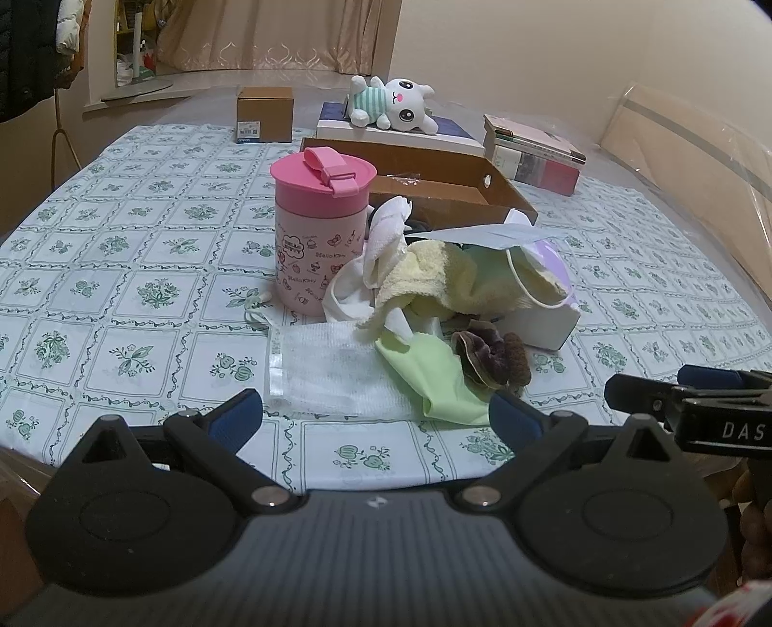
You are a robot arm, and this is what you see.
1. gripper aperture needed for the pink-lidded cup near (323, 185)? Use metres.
0.080 metres
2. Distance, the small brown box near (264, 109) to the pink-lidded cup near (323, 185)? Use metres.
0.538 metres
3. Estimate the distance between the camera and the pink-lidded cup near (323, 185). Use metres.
0.266 metres
